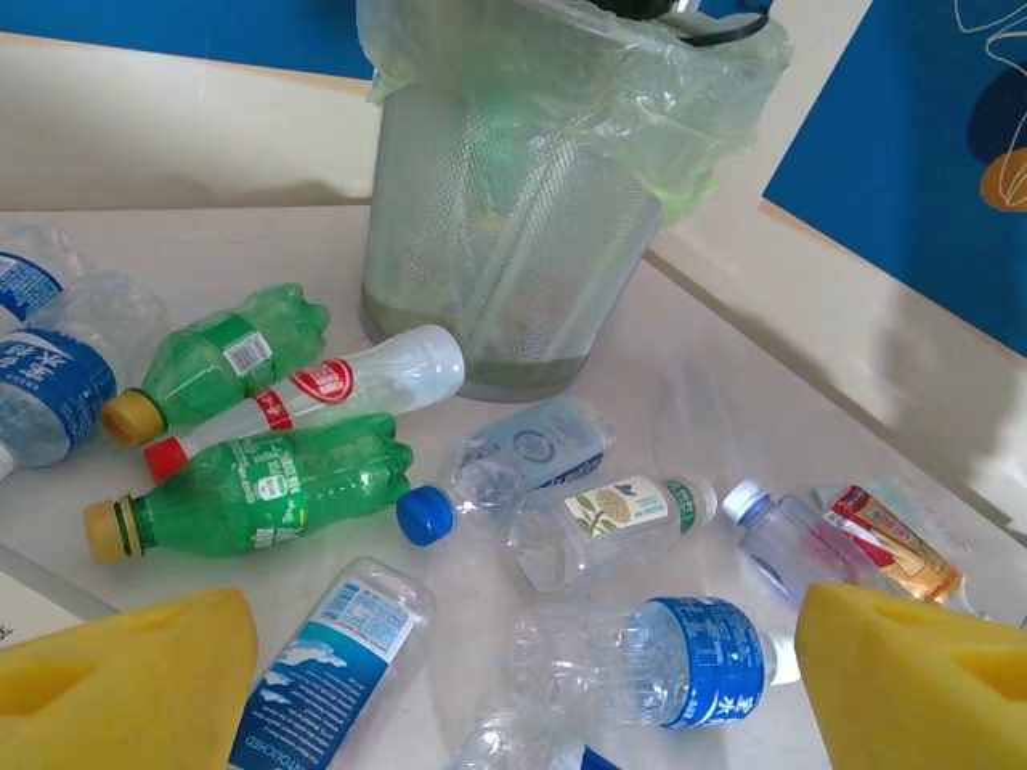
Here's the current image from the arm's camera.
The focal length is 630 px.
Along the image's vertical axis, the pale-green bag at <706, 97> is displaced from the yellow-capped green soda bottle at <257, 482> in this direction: up.
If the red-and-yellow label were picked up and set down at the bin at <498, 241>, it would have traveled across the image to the left.
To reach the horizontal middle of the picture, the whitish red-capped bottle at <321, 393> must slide right.
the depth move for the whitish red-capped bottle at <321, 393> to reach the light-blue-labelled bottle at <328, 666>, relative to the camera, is closer
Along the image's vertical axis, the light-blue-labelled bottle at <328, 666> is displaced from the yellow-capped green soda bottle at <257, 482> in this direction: down.
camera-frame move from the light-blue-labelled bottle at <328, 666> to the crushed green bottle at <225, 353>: 98 mm left, 133 mm up and 123 mm forward
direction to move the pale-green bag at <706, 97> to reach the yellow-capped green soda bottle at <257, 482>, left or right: left
